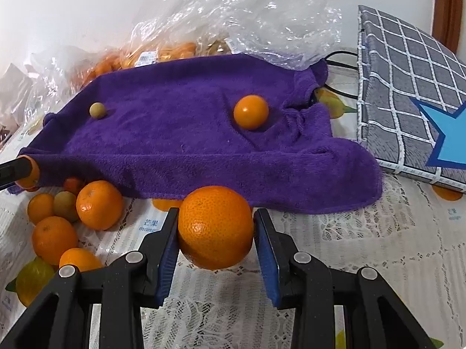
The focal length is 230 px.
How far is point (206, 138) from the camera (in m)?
0.215
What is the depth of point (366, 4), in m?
0.314
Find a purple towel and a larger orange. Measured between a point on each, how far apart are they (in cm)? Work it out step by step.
Purple towel: pixel (167, 139), depth ≈ 22.4 cm
Larger orange: pixel (216, 227), depth ≈ 9.4 cm
Offset in the image plane ≈ 6.9 cm
Depth offset = 22.4 − 9.4 = 13.0 cm
Distance = √(offset in the image plane² + depth offset²) = √(6.9² + 13.0²) = 14.7 cm
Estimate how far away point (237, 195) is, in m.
0.111
